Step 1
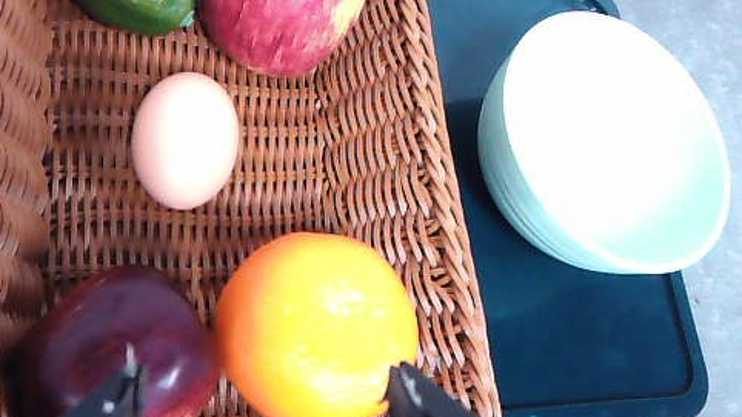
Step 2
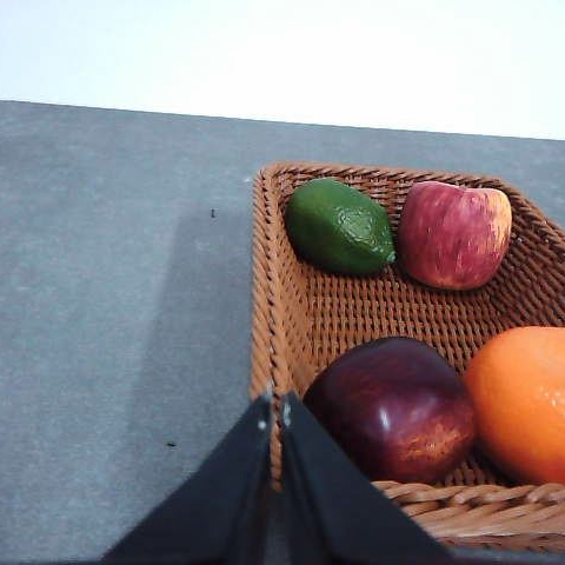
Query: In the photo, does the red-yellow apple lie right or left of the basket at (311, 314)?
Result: right
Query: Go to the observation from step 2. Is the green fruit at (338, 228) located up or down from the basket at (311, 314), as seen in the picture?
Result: up
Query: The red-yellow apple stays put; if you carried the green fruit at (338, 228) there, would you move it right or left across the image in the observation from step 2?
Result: right
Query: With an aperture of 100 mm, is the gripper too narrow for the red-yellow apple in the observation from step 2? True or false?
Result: false
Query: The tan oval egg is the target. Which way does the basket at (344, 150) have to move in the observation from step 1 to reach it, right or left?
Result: left
